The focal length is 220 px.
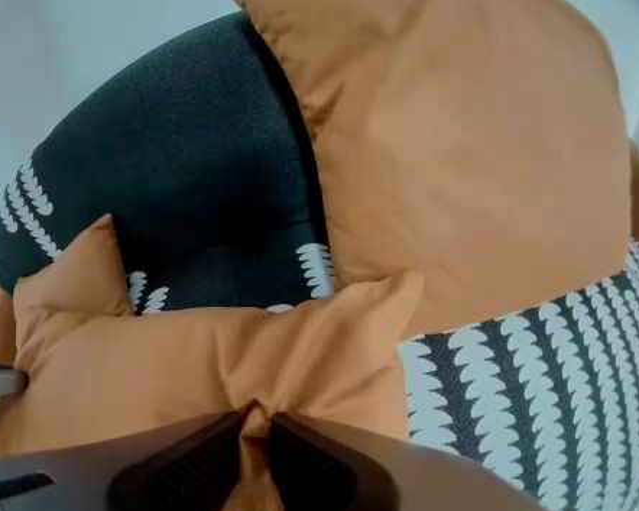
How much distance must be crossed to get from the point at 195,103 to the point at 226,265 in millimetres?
222

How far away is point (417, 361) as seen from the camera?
0.638 feet

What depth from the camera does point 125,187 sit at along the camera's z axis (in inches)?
9.08

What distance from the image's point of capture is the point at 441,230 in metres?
0.16

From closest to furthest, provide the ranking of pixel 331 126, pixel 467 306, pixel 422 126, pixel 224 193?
pixel 422 126 < pixel 331 126 < pixel 467 306 < pixel 224 193

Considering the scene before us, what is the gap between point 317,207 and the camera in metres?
0.34

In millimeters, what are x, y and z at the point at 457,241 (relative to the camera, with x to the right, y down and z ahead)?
(105, -14, 163)

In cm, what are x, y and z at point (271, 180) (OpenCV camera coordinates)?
(-6.1, -10.3, 29.0)

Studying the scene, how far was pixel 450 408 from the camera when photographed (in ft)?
0.53

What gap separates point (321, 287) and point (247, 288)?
3.92 inches

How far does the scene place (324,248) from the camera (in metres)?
0.32

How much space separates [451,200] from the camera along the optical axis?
152mm

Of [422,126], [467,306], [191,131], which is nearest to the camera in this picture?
[422,126]

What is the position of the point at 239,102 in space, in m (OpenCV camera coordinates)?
(-0.081, -0.182, 0.226)

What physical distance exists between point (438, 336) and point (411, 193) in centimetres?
14.3

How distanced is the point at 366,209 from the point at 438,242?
0.06 m

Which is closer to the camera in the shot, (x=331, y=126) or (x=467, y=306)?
(x=331, y=126)

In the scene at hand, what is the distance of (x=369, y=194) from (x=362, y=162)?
0.02m

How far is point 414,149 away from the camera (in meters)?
0.14

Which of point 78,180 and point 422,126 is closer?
point 422,126

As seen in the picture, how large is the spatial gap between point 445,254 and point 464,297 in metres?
0.05

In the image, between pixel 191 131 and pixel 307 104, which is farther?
pixel 191 131

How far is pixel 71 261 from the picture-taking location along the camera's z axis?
0.20 meters
